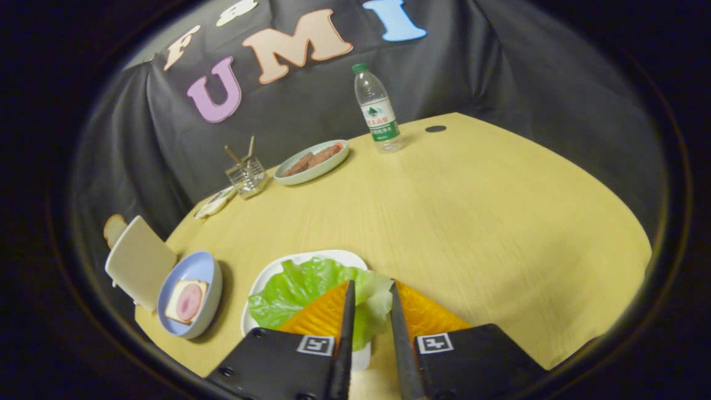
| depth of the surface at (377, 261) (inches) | 7.9 |
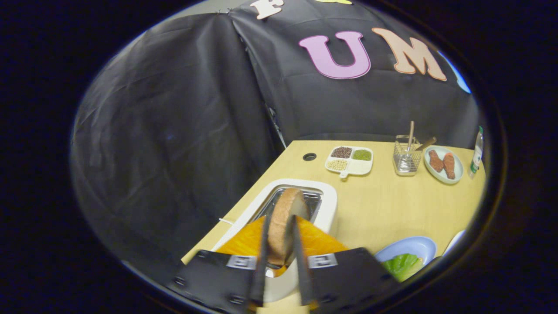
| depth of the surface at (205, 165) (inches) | 19.9 |
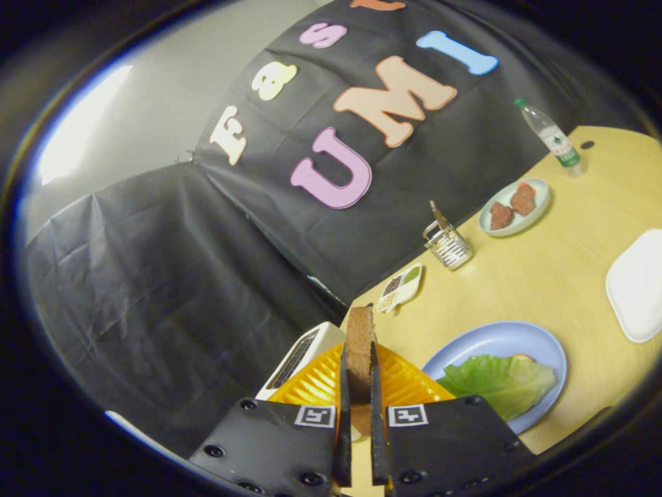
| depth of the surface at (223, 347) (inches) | 25.3 |
